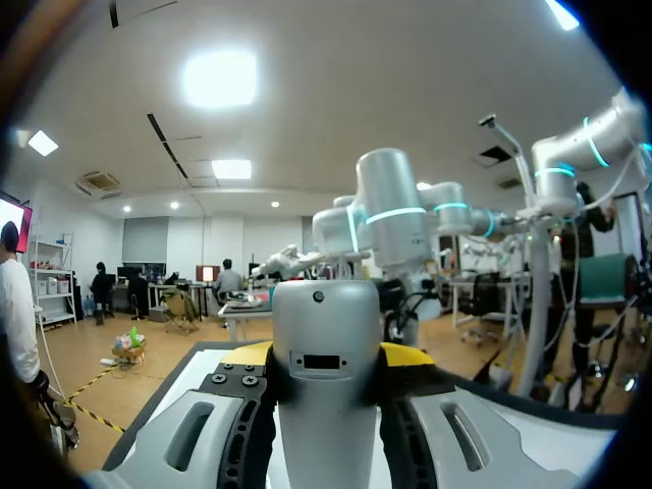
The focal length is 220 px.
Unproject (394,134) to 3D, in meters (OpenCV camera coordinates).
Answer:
(0.791, -1.459, 2.324)

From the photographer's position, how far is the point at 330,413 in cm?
7.0

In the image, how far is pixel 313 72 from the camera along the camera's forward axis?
4.472ft

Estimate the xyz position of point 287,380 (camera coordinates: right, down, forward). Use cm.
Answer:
(-1.8, 5.3, 7.6)

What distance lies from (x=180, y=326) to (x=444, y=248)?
20.136 feet

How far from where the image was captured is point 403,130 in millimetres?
2222

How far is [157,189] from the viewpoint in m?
3.051

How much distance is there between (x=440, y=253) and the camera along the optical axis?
4727 mm

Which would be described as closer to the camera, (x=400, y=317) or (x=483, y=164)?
(x=400, y=317)

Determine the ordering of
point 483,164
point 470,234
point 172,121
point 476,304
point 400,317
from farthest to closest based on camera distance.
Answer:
point 483,164, point 476,304, point 172,121, point 470,234, point 400,317

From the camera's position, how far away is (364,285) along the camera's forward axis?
85mm

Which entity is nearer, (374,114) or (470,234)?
(470,234)

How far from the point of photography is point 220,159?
262.0 cm

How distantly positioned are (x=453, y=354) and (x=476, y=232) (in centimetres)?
194.9

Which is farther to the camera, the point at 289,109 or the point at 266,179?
the point at 266,179

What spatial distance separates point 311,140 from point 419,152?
152.5 cm

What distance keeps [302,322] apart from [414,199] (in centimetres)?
29.3

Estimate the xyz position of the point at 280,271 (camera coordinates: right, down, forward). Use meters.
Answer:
(-0.415, 0.160, 1.737)

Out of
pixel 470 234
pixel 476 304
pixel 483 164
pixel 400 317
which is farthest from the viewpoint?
pixel 483 164

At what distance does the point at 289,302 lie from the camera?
0.082 metres

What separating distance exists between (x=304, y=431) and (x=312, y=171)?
11.747ft

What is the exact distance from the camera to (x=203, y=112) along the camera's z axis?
1593 mm

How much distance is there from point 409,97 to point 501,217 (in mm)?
1655
